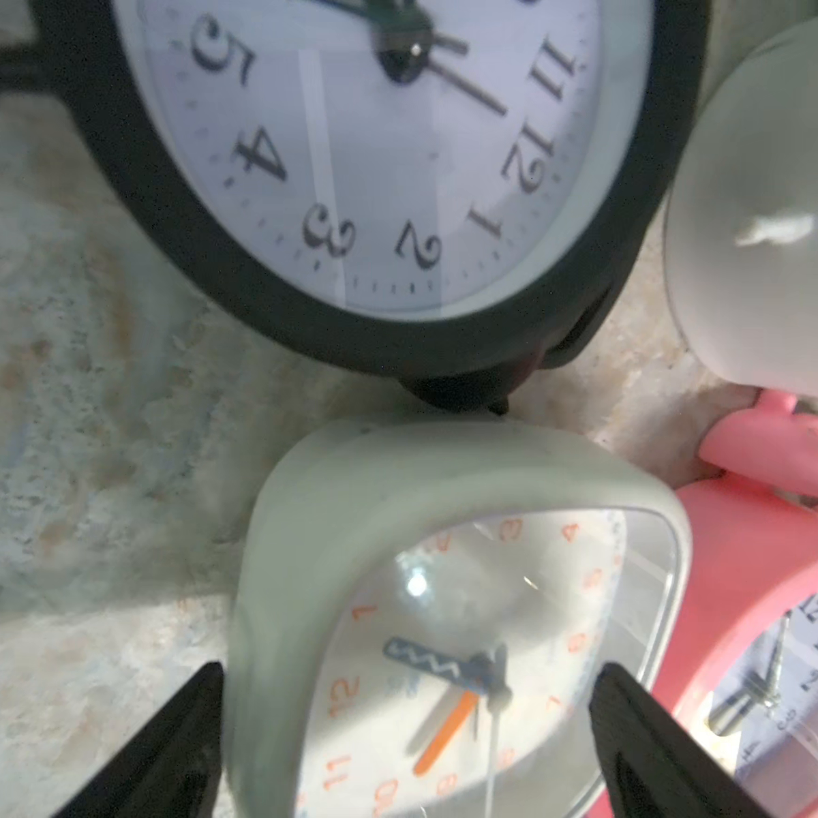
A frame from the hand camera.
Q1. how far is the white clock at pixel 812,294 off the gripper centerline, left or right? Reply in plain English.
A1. The arm's lateral step to align the jaws with the white clock at pixel 812,294 is 8.8 cm right.

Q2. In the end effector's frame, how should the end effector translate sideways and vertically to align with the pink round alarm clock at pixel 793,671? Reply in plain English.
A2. To center the pink round alarm clock at pixel 793,671 on the tool axis, the gripper moves 12.6 cm right and 4.8 cm down.

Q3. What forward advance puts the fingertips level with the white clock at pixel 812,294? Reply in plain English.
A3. The approach depth from the fingertips to the white clock at pixel 812,294 is about 3.7 cm.

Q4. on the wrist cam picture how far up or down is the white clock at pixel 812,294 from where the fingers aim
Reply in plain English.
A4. Measured in the wrist cam image, the white clock at pixel 812,294's vertical distance from the end effector's aim line is 6.6 cm up.

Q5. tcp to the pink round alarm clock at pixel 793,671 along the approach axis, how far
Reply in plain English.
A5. For the fingertips to be even with the pink round alarm clock at pixel 793,671, the arm must advance 3.5 cm.

